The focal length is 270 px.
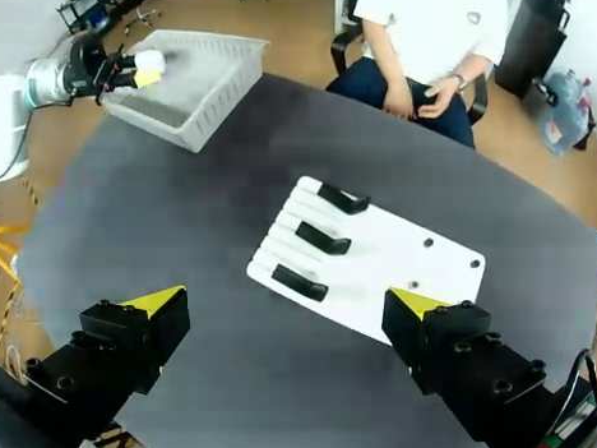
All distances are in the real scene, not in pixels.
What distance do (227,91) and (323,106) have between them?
16.7 cm

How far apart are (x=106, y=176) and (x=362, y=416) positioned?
1.869ft

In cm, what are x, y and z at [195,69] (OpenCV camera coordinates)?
(-23.2, -34.1, 50.2)

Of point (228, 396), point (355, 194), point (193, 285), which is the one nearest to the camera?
point (228, 396)

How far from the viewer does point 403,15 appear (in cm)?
53.3

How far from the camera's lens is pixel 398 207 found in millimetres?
363

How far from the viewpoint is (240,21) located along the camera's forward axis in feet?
6.012

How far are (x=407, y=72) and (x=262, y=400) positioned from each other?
34.80 inches

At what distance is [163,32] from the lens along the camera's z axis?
0.466 m

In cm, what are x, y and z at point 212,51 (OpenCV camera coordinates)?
(-18.7, -36.7, 47.4)

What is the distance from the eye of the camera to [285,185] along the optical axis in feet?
1.264

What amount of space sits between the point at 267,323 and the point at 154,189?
276 millimetres

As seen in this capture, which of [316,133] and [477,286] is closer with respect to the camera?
[477,286]

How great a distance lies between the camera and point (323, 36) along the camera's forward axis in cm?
167.2

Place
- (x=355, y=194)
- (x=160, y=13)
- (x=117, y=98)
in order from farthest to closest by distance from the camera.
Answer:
1. (x=160, y=13)
2. (x=117, y=98)
3. (x=355, y=194)

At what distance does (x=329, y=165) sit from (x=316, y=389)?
12.26 inches

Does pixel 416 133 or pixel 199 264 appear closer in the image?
pixel 199 264

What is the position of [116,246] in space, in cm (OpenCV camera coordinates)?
(-29.2, 4.4, 36.5)

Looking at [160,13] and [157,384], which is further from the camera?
[160,13]

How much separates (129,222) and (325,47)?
1820 mm

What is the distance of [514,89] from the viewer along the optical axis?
1.366 meters

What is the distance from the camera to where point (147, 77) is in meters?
0.333

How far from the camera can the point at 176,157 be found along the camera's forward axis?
0.416 m
